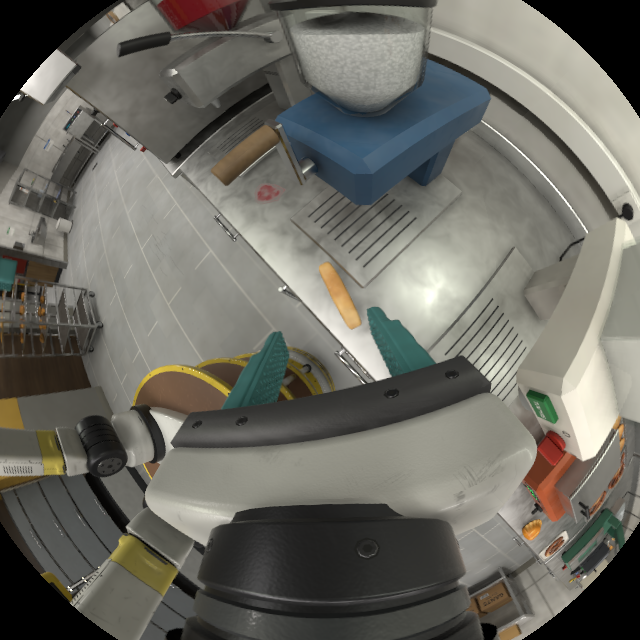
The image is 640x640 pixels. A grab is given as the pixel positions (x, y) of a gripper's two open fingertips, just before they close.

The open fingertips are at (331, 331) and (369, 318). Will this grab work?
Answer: No

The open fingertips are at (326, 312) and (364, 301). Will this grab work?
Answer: Yes

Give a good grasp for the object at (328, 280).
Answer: [[328, 301], [353, 289]]

